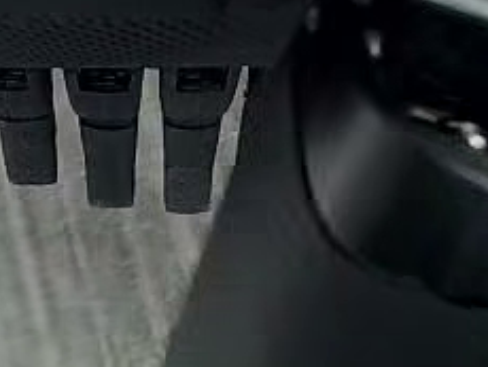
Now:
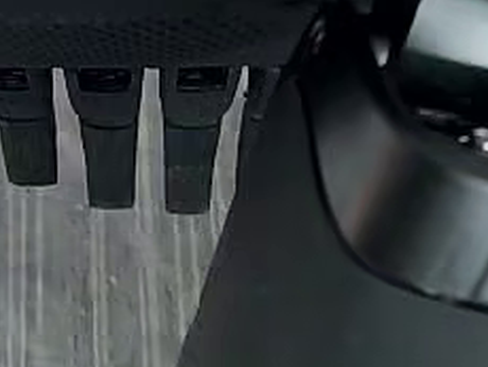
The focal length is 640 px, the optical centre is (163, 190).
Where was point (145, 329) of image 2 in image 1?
[185, 265]
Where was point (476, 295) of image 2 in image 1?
on the gripper
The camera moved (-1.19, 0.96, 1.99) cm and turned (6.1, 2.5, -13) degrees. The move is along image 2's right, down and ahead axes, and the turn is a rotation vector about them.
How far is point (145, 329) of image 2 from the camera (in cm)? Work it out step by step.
Same point in image 1: (185, 265)
Lens distortion: small
With the camera's turn undone = (185, 265) rotated by (-6.1, -2.5, 13) degrees = (132, 335)
Parallax in x = 132 - 145 = -13 px
Pixels from centre = 132 - 163 = -31 px
Depth = (focal length × move right - pixels from centre × move ahead) / parallax = (640 × (-1.19) - (-31) × 1.99) / (-13) = (-761.6 - (-61.69)) / (-13) = -699.91 / (-13) = 53.8 cm
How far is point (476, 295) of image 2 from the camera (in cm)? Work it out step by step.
Same point in image 1: it moves with the camera, so can't triangulate
Depth by eye ≈ 5.6 cm
